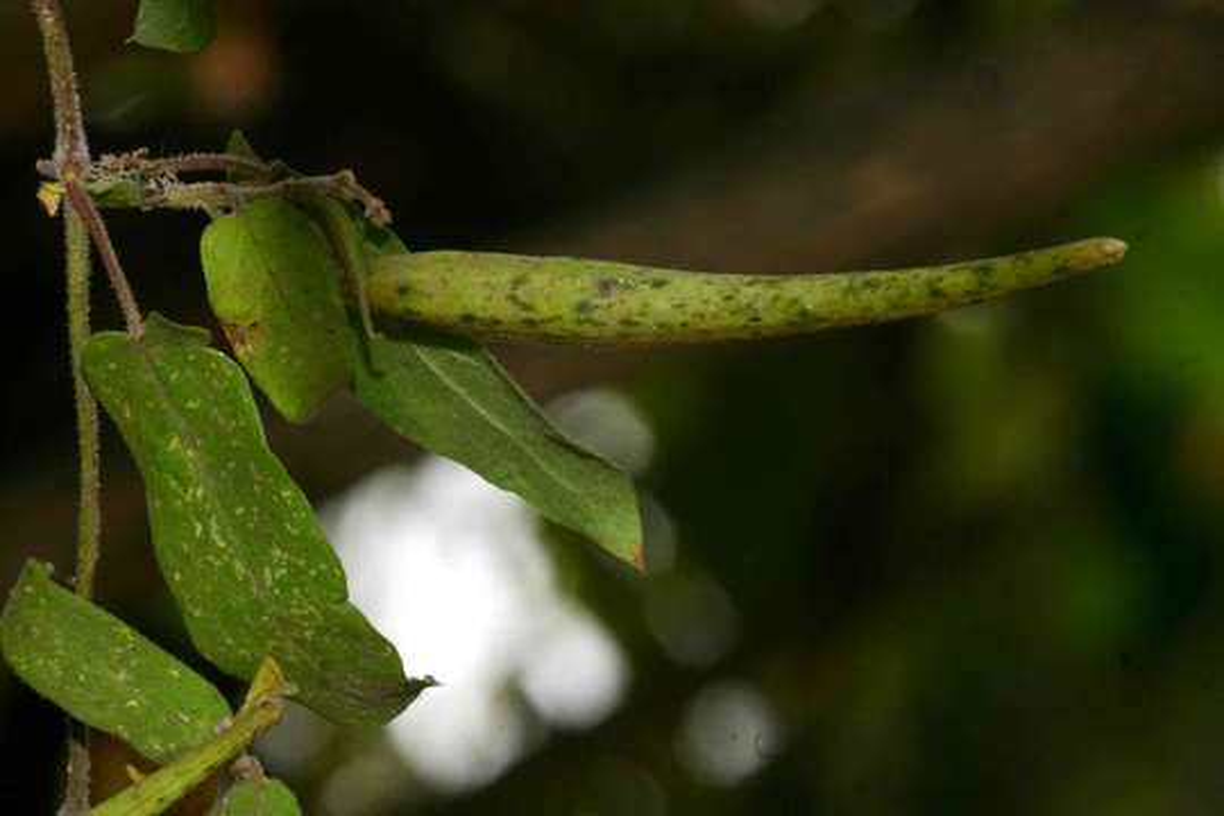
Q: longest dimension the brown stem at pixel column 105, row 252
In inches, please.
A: Approximately 0.6 inches.
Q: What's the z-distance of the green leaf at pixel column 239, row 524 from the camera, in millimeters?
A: Approximately 343 millimeters.
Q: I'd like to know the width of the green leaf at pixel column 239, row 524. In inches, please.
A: Approximately 0.5 inches.
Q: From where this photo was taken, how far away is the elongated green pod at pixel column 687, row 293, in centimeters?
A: Approximately 33.5 centimeters.
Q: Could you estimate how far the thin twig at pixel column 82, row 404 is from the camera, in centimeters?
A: Approximately 34.7 centimeters.
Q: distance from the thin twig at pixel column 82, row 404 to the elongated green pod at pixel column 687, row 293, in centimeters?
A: Approximately 5.5 centimeters.
